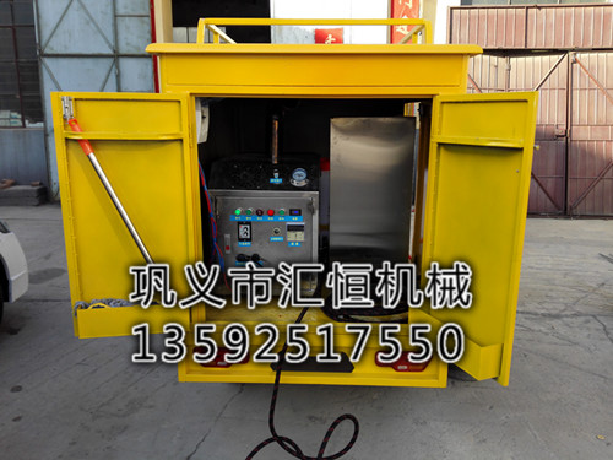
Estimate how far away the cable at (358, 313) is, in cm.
206.3
